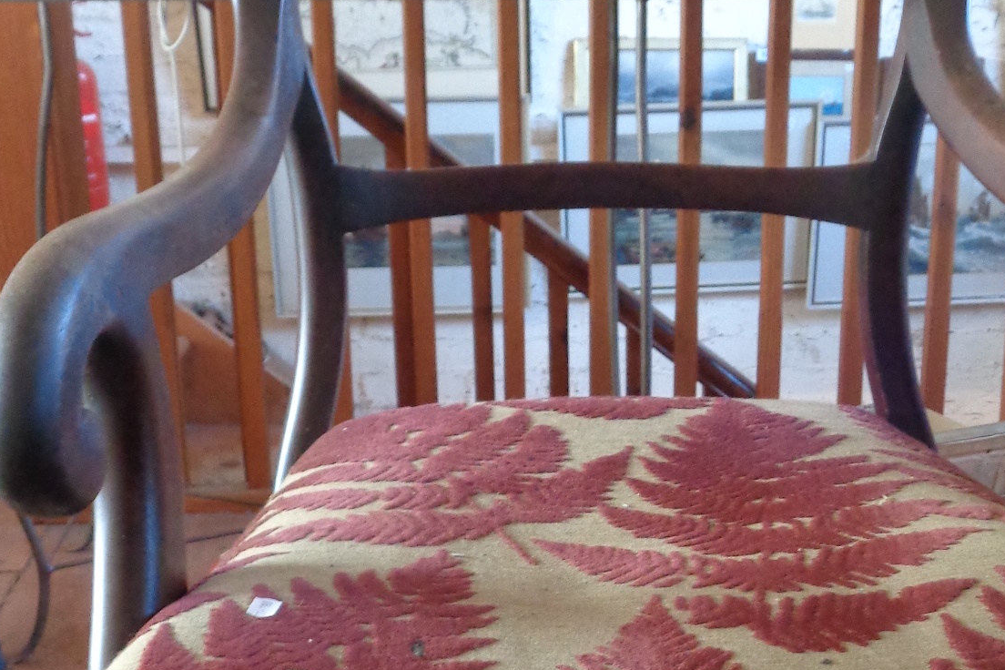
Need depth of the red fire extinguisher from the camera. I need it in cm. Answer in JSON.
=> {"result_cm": 394.9}
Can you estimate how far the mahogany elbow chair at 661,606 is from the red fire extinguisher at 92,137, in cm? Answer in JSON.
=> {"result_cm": 313.6}
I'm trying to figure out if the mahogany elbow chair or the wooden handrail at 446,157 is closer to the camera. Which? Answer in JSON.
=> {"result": "mahogany elbow chair"}
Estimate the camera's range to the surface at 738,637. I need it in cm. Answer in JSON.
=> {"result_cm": 104.2}
